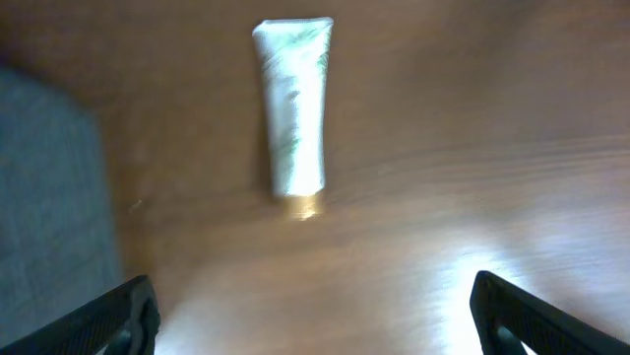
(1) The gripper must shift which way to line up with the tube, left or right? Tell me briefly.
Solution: Left, that's it.
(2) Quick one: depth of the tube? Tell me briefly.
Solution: Around 13.6 inches.
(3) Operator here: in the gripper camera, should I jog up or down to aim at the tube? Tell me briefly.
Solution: Up, as the camera sees it.
